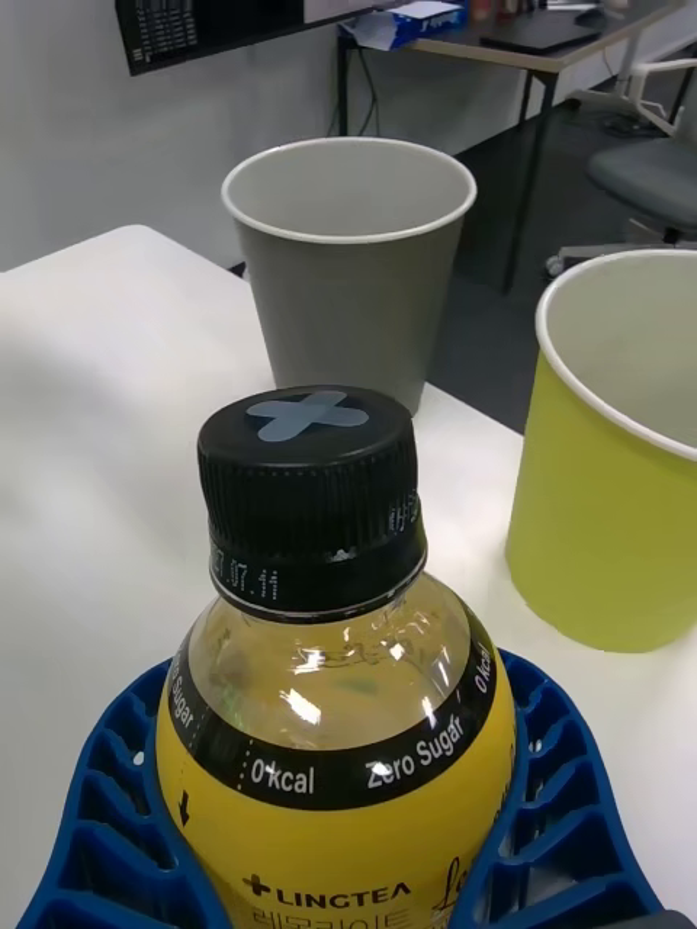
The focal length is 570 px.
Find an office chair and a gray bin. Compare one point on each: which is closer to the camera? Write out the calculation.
Office chair: pixel (645, 176), depth ≈ 172.6 cm
Gray bin: pixel (350, 277), depth ≈ 42.5 cm
Compare the depths: 42.5 < 172.6
Closer: gray bin
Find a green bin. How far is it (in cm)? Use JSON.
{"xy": [601, 494], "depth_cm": 31.3}
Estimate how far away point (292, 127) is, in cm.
207.5
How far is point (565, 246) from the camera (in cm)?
232.9
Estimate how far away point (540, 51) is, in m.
1.617
